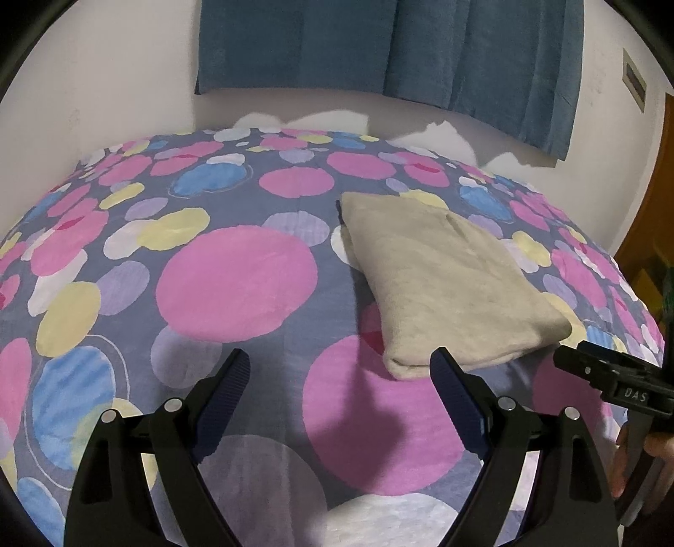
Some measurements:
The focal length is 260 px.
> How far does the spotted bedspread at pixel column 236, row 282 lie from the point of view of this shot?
Roughly 0.230 m.
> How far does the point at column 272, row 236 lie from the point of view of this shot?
Roughly 0.293 m.
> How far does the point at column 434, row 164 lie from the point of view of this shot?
Roughly 0.614 m.
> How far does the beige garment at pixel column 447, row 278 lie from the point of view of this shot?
Roughly 0.214 m.
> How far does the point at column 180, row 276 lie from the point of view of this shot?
Roughly 0.221 m.
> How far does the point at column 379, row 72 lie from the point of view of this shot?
Roughly 0.535 m.
